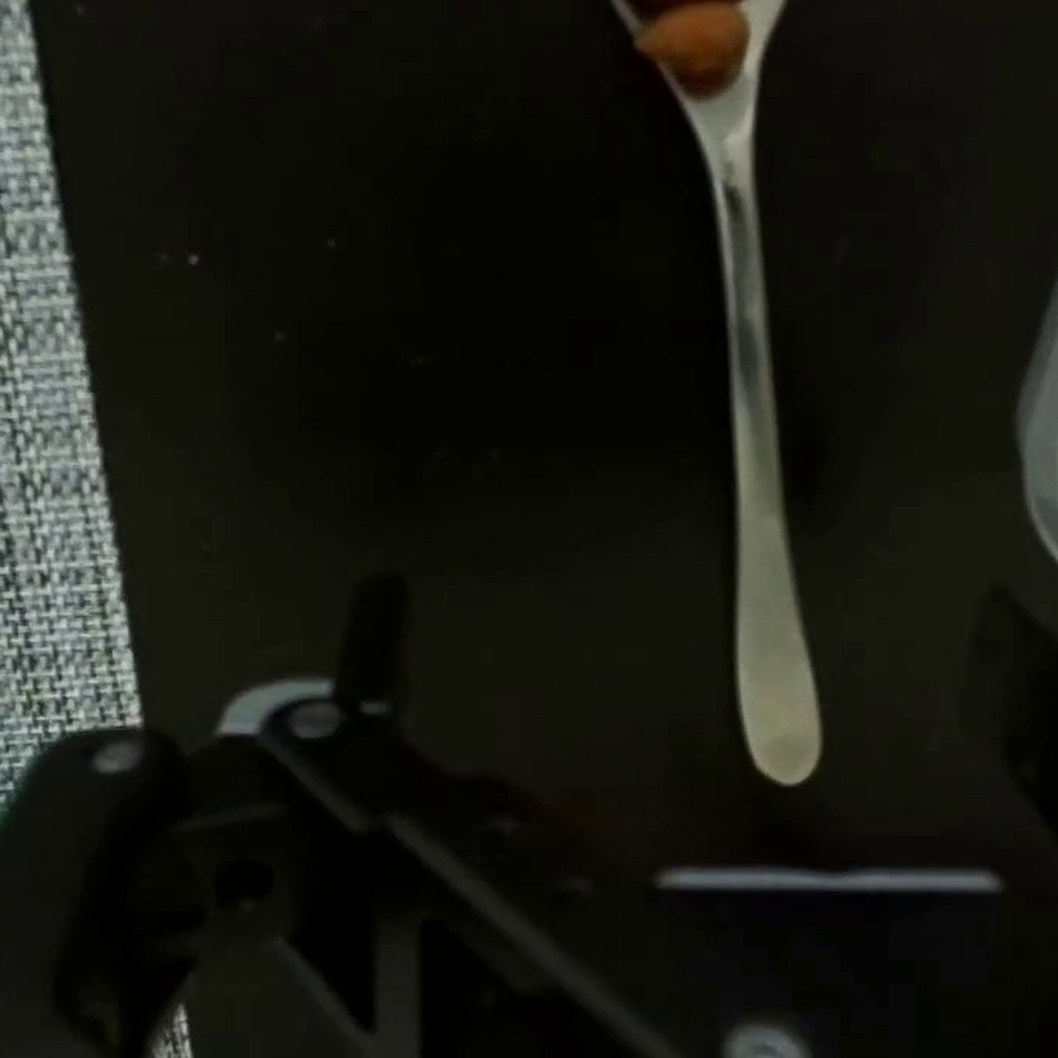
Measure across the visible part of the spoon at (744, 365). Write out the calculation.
Actual size: about 11.6 cm
Opposite edges: (738, 75), (754, 760)
Apparent size = sqrt((754 - 738)^2 + (760 - 75)^2) = 685 px
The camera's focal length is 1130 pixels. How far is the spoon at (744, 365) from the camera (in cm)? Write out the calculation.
Depth = focal length * actual size / apparent size = 1130 * 11.6 / 685 = 19.1 cm
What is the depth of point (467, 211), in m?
0.17
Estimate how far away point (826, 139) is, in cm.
17.3
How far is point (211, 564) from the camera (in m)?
0.19
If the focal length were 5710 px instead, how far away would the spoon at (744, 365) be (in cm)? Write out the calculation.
Depth = focal length * actual size / apparent size = 5710 * 11.6 / 685 = 96.7 cm
